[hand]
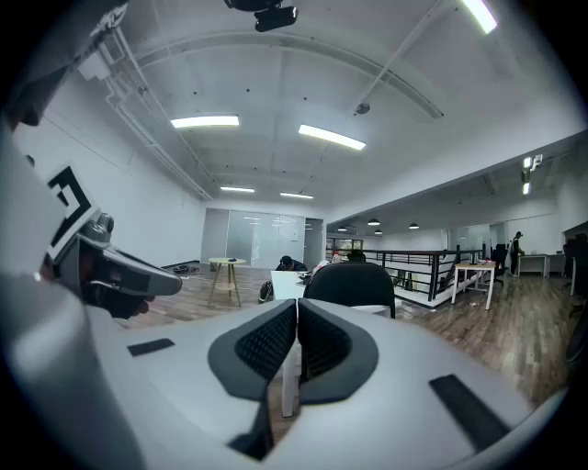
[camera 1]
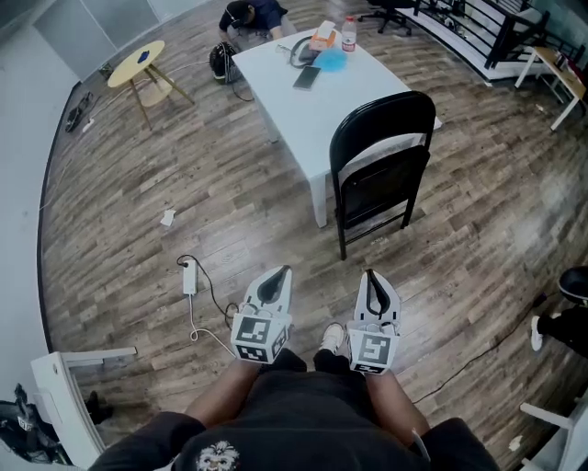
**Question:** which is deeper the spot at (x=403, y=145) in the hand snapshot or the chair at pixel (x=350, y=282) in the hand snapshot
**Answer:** the spot at (x=403, y=145) in the hand snapshot

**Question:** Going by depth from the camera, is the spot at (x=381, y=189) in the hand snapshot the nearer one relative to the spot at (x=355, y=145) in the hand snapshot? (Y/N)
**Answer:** N

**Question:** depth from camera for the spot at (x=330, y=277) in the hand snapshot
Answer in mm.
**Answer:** 529 mm

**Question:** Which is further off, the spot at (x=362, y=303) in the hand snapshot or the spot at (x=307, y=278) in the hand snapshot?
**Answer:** the spot at (x=307, y=278) in the hand snapshot

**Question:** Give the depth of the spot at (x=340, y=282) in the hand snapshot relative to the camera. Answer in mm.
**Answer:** 534 mm

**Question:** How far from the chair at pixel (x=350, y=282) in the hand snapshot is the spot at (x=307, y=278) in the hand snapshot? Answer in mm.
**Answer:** 567 mm

